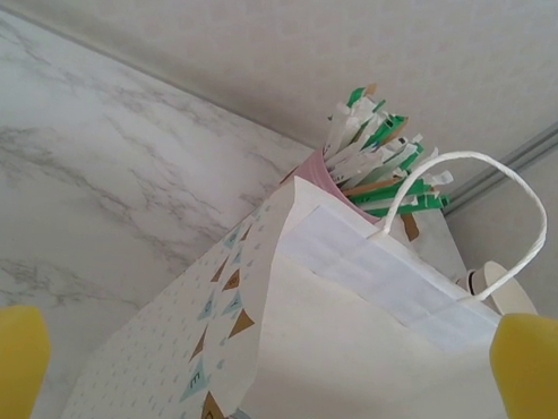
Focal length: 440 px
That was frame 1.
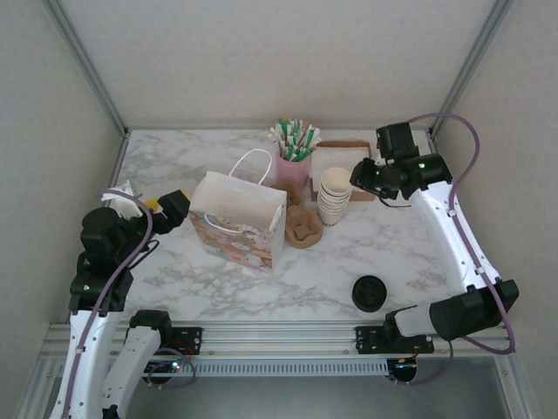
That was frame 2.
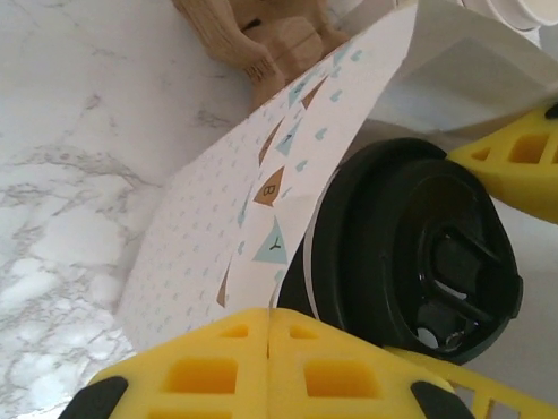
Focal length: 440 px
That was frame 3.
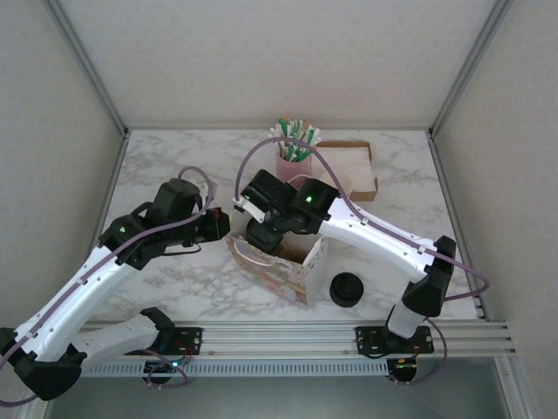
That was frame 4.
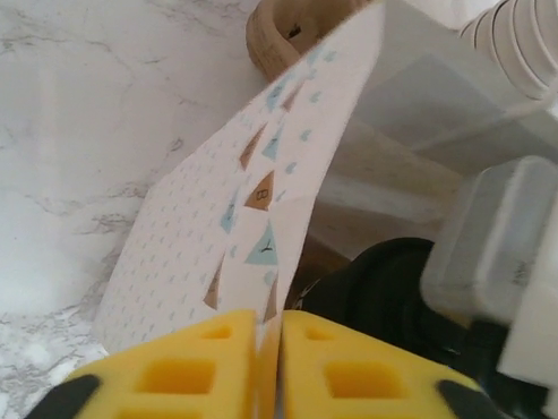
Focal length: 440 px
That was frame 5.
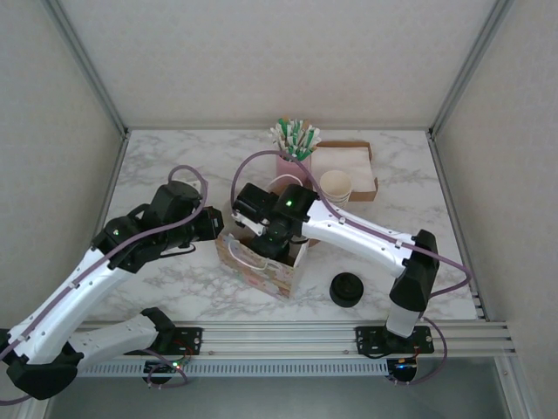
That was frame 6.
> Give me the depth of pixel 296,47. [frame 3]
Pixel 296,47 sits about 0.319 metres away.
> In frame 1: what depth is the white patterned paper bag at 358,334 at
0.298 metres from the camera.
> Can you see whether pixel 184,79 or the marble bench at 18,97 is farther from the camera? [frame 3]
Farther: pixel 184,79
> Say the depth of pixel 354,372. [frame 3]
Maybe 0.071 metres.
